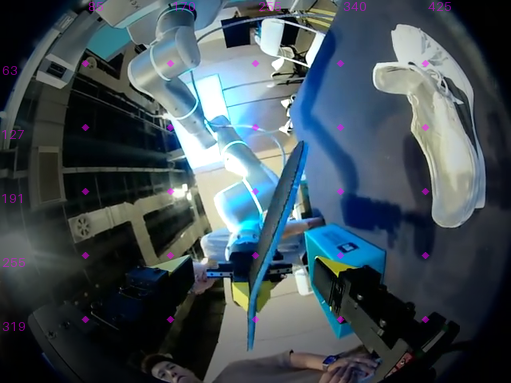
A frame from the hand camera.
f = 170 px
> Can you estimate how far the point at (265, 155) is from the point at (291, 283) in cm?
197 cm
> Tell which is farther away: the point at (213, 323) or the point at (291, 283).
the point at (213, 323)
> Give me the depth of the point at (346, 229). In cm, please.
57 cm
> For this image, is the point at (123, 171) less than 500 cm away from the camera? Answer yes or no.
yes
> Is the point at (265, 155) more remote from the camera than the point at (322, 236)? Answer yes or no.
yes
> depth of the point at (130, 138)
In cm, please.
347 cm
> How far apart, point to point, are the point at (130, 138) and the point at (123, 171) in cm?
99 cm
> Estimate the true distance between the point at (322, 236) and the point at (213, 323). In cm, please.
519 cm
